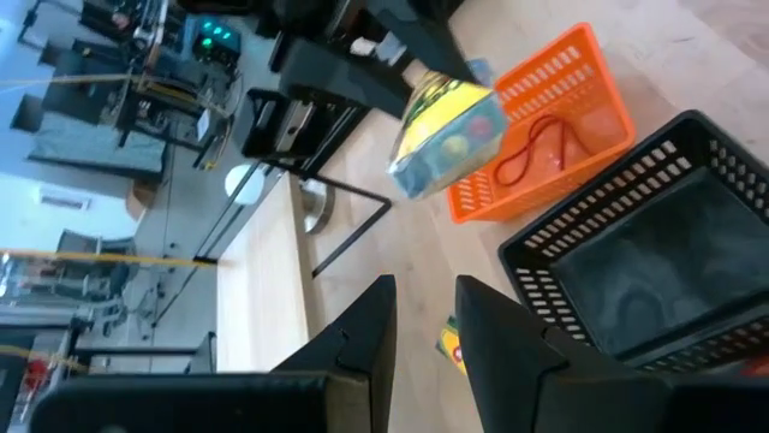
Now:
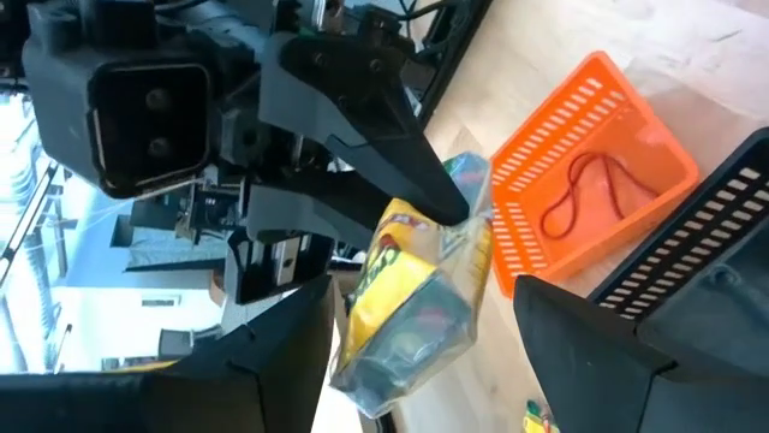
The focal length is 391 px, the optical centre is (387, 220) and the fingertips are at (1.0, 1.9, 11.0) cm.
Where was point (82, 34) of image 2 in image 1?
out of view
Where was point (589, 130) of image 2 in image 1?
[557, 96]
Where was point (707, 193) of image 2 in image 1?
[634, 156]
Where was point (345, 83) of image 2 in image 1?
out of view
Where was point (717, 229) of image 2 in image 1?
[635, 189]
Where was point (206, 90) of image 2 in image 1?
out of view
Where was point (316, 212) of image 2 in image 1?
[349, 76]
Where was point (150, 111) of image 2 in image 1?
out of view
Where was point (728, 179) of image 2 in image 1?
[653, 148]
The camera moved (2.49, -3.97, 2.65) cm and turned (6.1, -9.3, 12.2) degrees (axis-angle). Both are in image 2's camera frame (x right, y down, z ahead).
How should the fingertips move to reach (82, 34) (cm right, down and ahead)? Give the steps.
Match in image 1: out of view, so can't triangulate
Estimated depth: about 11.7 cm
Right of the camera: about -9.3 cm
Down from the camera: about -5.7 cm
Offset = (right, down, depth) - fingertips = (-9.3, -5.7, 11.7) - (1.0, 1.9, 11.0) = (-10.3, -7.6, 0.7) cm
If I closed now, would that point be between the fingertips? no
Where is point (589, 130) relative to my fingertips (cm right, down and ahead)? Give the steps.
Match in image 1: (557, 96)
Lens distortion: small
Without the rotation = (557, 96) rotated by (-6.1, 9.3, -12.2) degrees = (603, 91)
Disparity in y = 91 - 130 = -39 px
Pixels from centre = 91 - 220 = -129 px
Depth = (focal length * move down - pixels from centre * move ahead) / disparity = (391 * (-3.97) - (-129) * 2.65) / (-39) = (-1552.27 - (-341.85)) / (-39) = -1210.42 / (-39) = 31.0 cm
Right of the camera: about 16.2 cm
Down from the camera: about -7.2 cm
Offset = (right, down, depth) - fingertips = (16.2, -7.2, 31.0) - (1.0, 1.9, 11.0) = (15.2, -9.1, 20.0) cm
If I closed now, would that point be between the fingertips? no
